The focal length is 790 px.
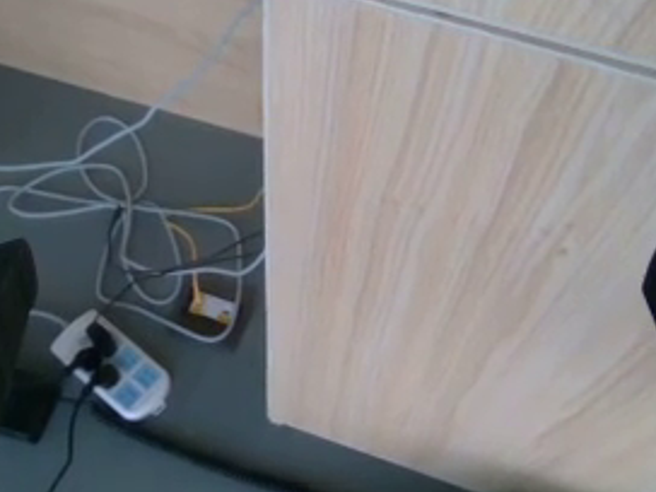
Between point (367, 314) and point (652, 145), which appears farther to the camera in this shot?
point (367, 314)

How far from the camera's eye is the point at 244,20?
3.534 ft

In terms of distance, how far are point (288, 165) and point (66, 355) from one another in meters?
0.606

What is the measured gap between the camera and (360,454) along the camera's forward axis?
1.011 m

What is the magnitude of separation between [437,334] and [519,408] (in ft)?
0.443

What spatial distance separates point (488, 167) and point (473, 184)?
19 millimetres

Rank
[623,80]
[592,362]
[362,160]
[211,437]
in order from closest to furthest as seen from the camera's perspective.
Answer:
[623,80] < [362,160] < [592,362] < [211,437]

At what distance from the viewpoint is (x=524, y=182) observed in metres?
0.489

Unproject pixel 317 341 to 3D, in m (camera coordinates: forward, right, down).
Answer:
(0.756, -0.011, 0.091)

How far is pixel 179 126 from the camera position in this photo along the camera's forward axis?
1247mm

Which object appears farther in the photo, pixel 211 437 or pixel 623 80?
pixel 211 437

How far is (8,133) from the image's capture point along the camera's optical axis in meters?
1.215

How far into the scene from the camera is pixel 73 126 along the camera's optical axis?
4.039ft

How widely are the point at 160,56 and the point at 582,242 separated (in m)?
0.808

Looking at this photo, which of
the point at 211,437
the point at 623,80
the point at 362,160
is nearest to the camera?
the point at 623,80

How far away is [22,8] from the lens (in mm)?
1171

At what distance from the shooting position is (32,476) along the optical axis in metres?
0.966

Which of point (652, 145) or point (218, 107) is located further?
point (218, 107)

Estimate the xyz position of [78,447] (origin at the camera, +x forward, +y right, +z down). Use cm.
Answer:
(99.0, -31.7, 25.6)

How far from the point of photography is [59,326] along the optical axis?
1.063 m

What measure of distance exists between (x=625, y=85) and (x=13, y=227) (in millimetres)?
963

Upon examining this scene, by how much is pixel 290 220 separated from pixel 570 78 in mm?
245

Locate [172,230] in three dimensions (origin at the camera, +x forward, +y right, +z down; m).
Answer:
(1.151, -0.225, -0.022)
